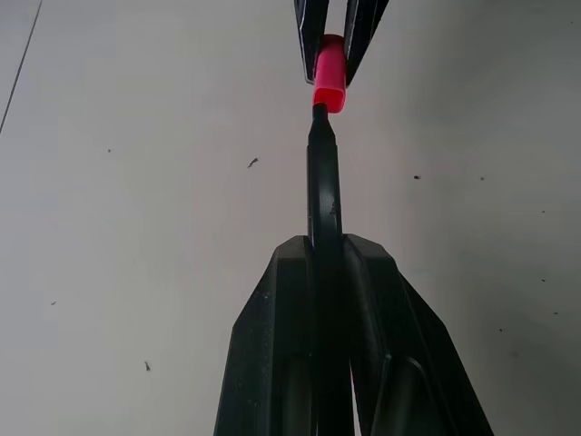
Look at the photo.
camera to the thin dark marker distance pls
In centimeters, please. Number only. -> 9.6
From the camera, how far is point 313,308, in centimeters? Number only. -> 6.5
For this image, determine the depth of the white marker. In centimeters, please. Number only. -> not found
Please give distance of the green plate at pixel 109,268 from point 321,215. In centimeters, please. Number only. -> not in this picture
